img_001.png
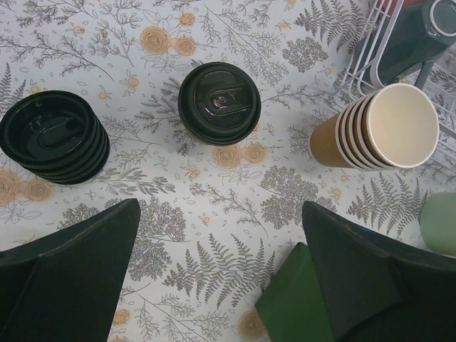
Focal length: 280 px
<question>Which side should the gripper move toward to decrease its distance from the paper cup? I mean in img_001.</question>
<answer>Right.</answer>
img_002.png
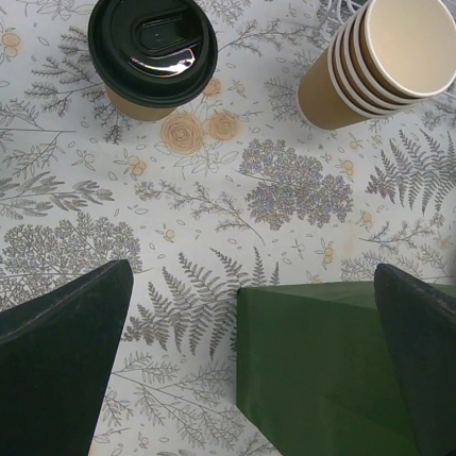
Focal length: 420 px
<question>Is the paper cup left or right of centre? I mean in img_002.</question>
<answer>Right.</answer>
